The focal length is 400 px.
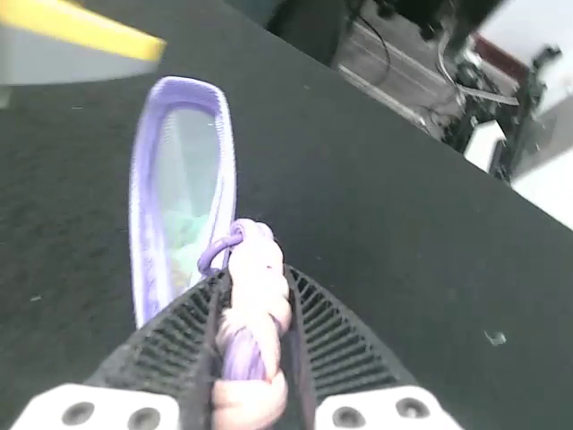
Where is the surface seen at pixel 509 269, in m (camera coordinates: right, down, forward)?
(0.225, 0.056, 0.423)

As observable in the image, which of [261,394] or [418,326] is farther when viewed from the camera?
[418,326]

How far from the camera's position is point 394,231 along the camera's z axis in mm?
409

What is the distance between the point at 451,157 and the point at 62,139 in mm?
397

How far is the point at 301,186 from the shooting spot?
1.317ft

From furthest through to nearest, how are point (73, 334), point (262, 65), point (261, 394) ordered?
point (262, 65) → point (73, 334) → point (261, 394)

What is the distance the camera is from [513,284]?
1.370ft

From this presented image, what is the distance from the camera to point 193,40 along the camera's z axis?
1.408 ft

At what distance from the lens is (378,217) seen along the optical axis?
41.0cm

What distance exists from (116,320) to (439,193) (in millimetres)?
338

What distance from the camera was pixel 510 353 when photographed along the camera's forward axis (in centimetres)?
39.2

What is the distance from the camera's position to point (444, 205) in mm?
434

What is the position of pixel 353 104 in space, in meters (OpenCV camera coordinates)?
(0.066, -0.124, 0.451)

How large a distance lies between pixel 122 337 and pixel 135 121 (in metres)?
0.196

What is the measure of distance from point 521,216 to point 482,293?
107 mm

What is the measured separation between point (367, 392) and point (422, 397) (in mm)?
11

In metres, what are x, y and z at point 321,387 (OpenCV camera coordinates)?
(0.006, 0.036, 0.084)

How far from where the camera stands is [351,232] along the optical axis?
397 mm

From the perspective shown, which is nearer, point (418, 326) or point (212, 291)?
point (212, 291)

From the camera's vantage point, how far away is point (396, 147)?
0.445 m

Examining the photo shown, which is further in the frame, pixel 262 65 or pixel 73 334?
pixel 262 65

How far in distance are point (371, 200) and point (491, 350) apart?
18.4 cm

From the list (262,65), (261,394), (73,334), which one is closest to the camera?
(261,394)
